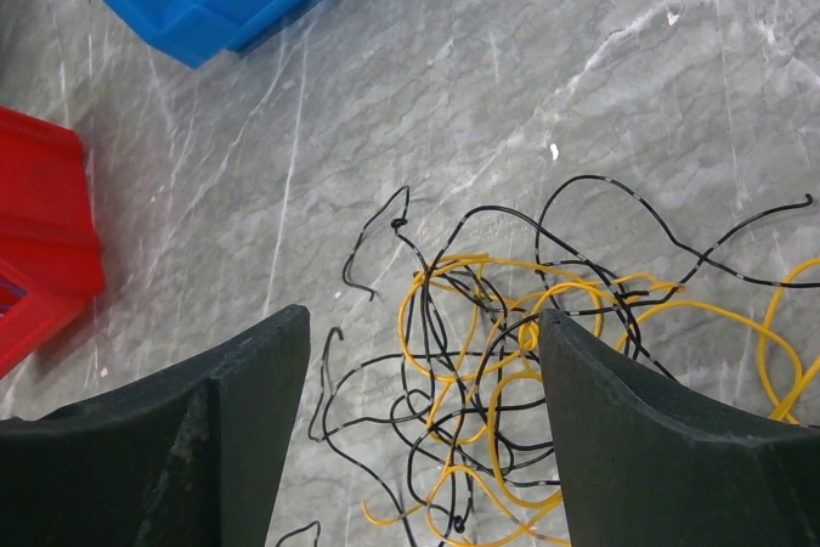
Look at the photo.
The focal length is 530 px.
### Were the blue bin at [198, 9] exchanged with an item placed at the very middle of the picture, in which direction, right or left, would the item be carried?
left

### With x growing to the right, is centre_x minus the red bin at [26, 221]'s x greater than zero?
yes

